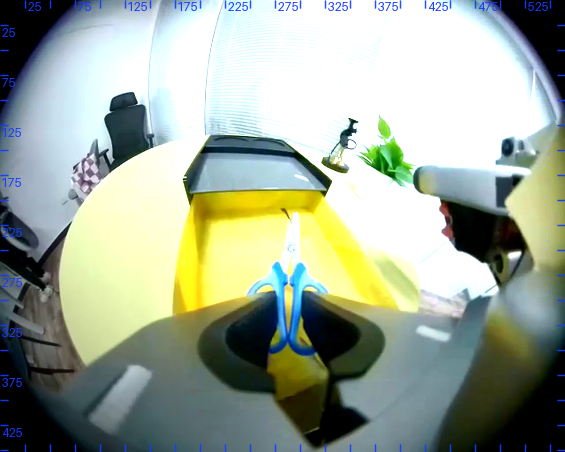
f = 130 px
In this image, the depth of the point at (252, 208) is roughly 21.0 cm.
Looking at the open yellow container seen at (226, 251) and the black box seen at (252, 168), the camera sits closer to the open yellow container.
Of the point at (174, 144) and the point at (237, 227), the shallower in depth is the point at (237, 227).
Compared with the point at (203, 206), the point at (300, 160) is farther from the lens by 10.1 cm.
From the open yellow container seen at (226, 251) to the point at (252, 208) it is 8.4 cm.
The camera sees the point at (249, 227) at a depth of 19.2 cm.
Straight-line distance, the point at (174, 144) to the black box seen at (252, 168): 52.9 cm.
